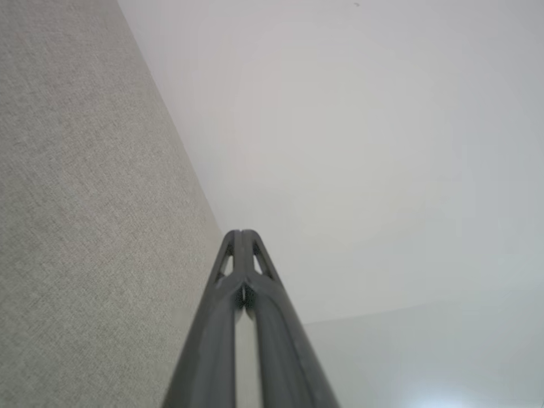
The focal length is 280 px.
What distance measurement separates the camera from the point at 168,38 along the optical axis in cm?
48.9

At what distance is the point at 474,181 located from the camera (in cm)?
59.0

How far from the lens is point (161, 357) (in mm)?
230

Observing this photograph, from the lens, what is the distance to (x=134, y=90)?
0.990 ft

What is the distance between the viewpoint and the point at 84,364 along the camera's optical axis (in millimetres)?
163

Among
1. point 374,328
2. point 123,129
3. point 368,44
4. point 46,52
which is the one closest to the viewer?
point 46,52

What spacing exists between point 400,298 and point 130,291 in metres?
0.784

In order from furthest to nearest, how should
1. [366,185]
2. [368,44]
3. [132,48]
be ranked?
[366,185] > [368,44] > [132,48]

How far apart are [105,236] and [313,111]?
1.504ft

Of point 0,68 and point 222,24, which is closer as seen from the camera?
point 0,68

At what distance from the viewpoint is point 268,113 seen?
561 millimetres

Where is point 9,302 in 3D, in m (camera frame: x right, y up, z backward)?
(-0.135, -0.051, -0.129)

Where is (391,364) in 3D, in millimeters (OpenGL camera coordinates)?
(388, -527, -969)

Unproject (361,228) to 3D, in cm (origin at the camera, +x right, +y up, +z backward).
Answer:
(20.9, -5.8, -69.6)

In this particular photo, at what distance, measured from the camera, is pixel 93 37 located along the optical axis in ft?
0.821

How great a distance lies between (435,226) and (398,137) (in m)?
0.233

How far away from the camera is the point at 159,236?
10.54 inches

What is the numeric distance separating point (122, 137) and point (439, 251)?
71.8 cm

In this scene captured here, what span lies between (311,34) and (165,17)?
10.36 inches

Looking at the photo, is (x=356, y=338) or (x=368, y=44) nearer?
(x=368, y=44)

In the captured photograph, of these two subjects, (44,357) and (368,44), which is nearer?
(44,357)

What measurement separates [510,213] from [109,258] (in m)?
0.752

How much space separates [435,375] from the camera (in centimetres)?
96.3
